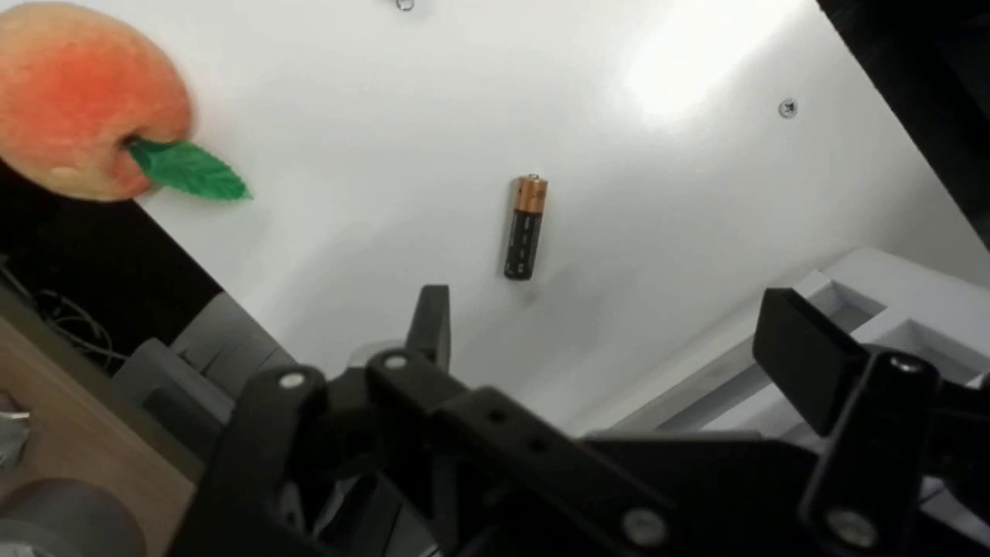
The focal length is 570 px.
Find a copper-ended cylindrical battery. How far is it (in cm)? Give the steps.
Location: (530, 184)
Edges: (518, 279), (534, 174)
Apparent size = √((534 − 518)² + (279 − 174)²) = 106 px
Real size ≈ 4.9 cm
Distance = focal length × real size ÷ apparent size = 570 × 4.9 ÷ 106 = 26.3 cm
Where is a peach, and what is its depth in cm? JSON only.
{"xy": [90, 82], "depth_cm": 20.5}
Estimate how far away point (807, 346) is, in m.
0.135
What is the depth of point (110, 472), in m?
0.421
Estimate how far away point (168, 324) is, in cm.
118.1
